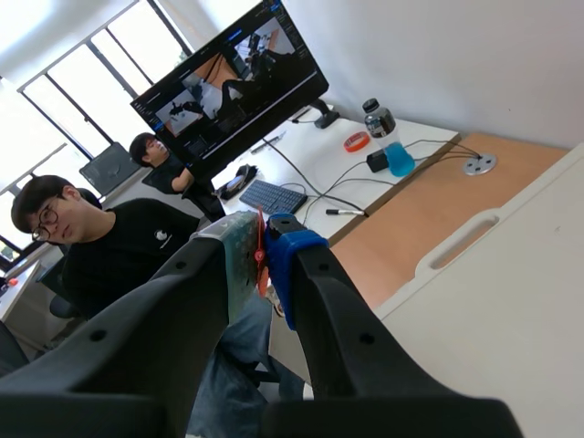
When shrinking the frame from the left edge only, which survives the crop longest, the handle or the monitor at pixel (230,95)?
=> the handle
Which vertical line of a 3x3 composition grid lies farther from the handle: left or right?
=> left
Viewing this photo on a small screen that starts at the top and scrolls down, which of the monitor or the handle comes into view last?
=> the handle
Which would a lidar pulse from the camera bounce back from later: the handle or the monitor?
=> the monitor
